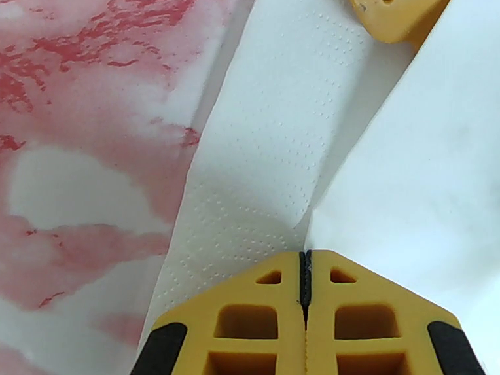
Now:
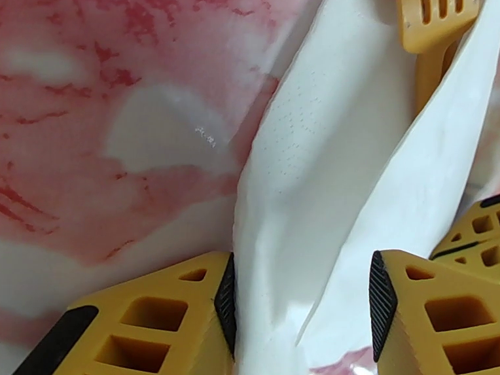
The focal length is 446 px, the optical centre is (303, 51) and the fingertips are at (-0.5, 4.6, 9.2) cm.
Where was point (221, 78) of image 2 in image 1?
[114, 135]
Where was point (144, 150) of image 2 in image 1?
[48, 209]
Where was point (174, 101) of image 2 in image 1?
[65, 161]
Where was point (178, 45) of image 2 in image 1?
[55, 107]
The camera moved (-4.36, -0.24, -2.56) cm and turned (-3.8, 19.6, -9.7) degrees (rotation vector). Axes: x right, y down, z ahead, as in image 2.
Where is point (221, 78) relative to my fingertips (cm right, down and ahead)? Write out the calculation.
Match in image 1: (114, 135)
Lens distortion: small
Without the rotation = (114, 135) rotated by (3.8, -19.6, 9.7) degrees = (-116, 66)
Shift in x = -116 − 221 = -337 px
Pixels from centre = -116 − 303 = -419 px
Depth = (focal length × move right − pixels from centre × move ahead) ÷ shift = (446 × (-4.36) − (-419) × (-2.56)) ÷ (-337) = (-1944.56 − 1072.64) ÷ (-337) = -3017.2 ÷ (-337) = 9.0 cm
Right of the camera = (x − centre x) × depth ÷ focal length = (221 − 303) × 9.0 ÷ 446 = -1.7 cm
Down from the camera = (y − centre y) × depth ÷ focal length = (78 − 51) × 9.0 ÷ 446 = 0.5 cm
From the fingertips = (right, down, depth) − fingertips = (-1.7, 0.5, 9.0) − (-0.5, 4.6, 9.2) = (-1.2, -4.1, -0.2) cm
Would the fingertips close on that exact spot? no
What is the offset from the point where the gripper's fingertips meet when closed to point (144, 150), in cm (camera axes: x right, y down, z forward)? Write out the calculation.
Match in image 1: (48, 209)
Lens distortion: too large to triangulate
Depth by eye ≈ 7.4 cm
Right of the camera ≈ -2.9 cm
Down from the camera ≈ 1.8 cm
From the fingertips = (right, down, depth) − fingertips = (-2.9, 1.8, 7.4) − (-0.5, 4.6, 9.2) = (-2.4, -2.8, -1.8) cm
Would the fingertips close on that exact spot? no
